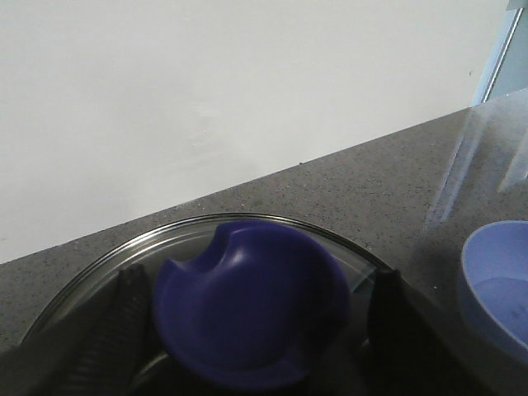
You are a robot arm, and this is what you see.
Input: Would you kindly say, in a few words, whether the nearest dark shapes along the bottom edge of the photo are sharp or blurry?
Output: Blurry and out of focus.
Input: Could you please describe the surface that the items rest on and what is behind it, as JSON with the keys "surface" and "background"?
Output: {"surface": "grey, speckled countertop", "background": "plain white wall"}
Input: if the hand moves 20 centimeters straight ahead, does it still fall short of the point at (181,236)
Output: nope
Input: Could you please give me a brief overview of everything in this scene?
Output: A dark blue, rounded object with a notch in its upper edge sits in front of a dark, round, plate-like item on a grey speckled surface. Part of a light blue, cup-like or bowl-like object is visible at the right edge, and a white wall stands behind. Blurry dark shapes, probably the gripper's jaws, appear along the bottom.
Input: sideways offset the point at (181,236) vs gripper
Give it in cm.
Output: 4.1 centimeters left
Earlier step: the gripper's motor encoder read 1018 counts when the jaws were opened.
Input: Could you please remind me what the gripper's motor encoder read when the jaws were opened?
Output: The encoder read 1018 counts when the jaws were opened.
